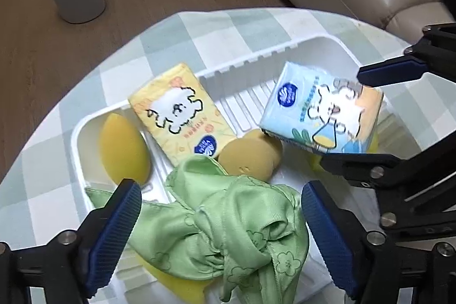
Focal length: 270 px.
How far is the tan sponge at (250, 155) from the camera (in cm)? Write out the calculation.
Real span ≈ 4.0 cm
Edge pixels: (228, 143), (276, 169)
Span in the image = √((276 - 228)² + (169 - 143)²) = 55 px
Distance from the camera = focal length × real span / span in the image = 270 × 4.0 / 55 = 19.6 cm
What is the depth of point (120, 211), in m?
0.089
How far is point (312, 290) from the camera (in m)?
0.143
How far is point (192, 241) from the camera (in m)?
0.138
